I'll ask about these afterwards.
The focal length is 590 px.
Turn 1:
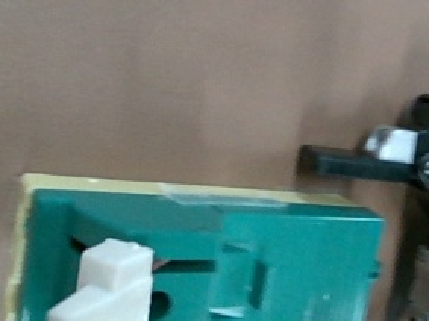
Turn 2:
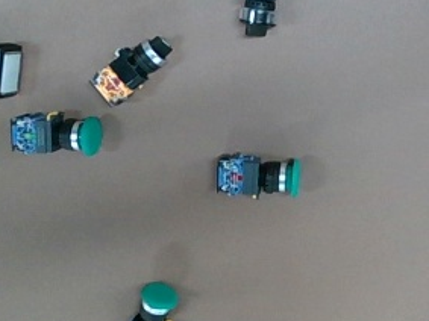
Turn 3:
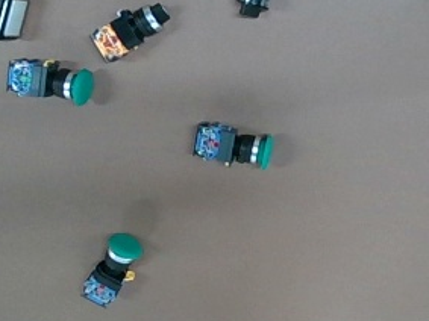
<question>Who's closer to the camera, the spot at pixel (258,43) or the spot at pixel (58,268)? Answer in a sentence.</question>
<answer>The nearer one is the spot at pixel (258,43).</answer>
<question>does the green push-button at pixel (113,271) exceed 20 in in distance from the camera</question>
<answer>Yes</answer>
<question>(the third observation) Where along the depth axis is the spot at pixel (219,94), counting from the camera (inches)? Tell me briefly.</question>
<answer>24.5 in.</answer>
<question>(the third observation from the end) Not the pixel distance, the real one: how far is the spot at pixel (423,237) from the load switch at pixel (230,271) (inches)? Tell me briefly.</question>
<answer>Around 4.7 in, point to point.</answer>
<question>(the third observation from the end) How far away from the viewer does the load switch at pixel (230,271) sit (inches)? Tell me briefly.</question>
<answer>Estimated at 7.1 in.</answer>
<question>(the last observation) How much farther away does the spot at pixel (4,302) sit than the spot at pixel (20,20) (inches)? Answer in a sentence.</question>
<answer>The spot at pixel (4,302) is 4.2 in farther back.</answer>
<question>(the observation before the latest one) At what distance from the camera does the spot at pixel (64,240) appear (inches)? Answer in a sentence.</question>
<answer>The depth is 25.1 in.</answer>
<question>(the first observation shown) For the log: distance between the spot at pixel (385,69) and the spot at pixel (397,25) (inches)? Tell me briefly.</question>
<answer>Close to 0.7 in.</answer>
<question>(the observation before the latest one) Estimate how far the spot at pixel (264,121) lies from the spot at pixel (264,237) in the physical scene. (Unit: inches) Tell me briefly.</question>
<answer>Close to 4.8 in.</answer>
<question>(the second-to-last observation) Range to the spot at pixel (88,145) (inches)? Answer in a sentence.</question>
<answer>The camera is 22.6 in from the spot at pixel (88,145).</answer>
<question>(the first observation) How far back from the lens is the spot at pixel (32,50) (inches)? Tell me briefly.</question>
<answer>Maybe 7.0 in.</answer>
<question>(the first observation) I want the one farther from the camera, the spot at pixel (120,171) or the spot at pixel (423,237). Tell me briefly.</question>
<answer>Looks like the spot at pixel (423,237).</answer>
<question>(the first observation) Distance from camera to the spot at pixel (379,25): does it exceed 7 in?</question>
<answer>Yes</answer>
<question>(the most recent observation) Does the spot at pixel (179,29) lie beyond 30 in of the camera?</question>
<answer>No</answer>
